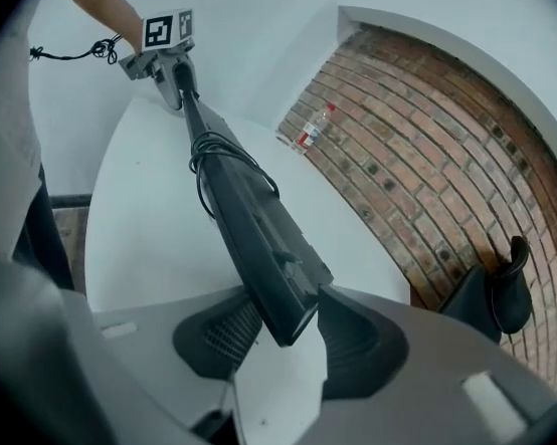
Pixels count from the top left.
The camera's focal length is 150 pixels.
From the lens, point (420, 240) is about 36.3 cm away.
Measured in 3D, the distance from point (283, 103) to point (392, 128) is 50.2 cm.
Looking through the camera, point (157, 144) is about 17.5 cm away.
